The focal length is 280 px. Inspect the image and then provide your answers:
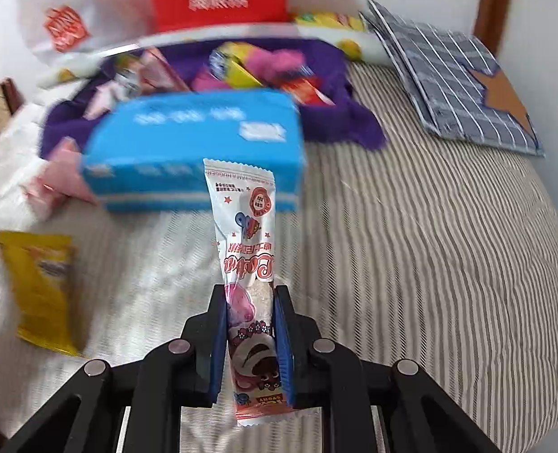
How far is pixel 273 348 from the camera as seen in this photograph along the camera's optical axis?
0.330 ft

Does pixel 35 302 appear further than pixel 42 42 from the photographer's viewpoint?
No

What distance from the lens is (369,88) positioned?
1.090 ft

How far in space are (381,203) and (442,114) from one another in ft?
0.509

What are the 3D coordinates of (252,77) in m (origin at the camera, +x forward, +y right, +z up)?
(0.242, -0.023, 0.145)

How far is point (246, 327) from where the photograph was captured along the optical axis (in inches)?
4.00

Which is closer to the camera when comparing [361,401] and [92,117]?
[361,401]

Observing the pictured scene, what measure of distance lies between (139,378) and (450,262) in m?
0.216

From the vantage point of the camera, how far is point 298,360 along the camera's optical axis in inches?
2.95

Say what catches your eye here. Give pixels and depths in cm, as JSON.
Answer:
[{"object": "striped bed", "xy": [412, 271], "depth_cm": 18.3}, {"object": "yellow packet", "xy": [38, 284], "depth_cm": 12.4}, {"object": "folded checked cloth", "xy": [448, 86], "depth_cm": 29.8}, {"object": "long pink-and-white snack packet", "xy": [247, 253], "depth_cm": 11.3}]

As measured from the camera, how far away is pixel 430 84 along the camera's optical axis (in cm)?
27.2

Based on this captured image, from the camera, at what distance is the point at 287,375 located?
7.5 centimetres

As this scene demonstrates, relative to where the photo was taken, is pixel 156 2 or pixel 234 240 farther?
pixel 156 2

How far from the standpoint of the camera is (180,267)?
178 millimetres

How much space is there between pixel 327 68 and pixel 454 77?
0.716 ft

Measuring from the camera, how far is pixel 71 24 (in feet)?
0.925

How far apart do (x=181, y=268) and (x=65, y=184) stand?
0.136m

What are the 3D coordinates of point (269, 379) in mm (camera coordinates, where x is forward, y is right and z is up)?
(98, -2, -60)
